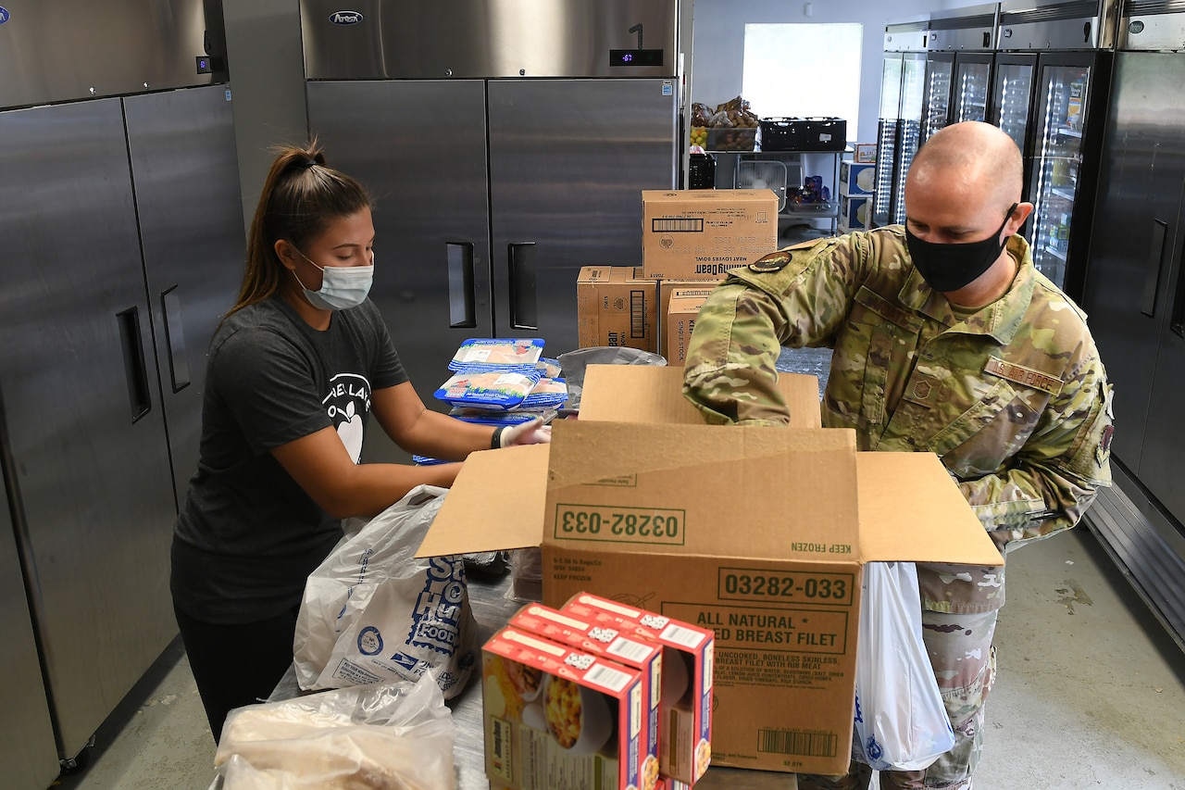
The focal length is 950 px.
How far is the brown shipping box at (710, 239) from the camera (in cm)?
279.3
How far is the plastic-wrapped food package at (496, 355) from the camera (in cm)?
282.0
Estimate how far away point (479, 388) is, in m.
2.551
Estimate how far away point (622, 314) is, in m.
2.857
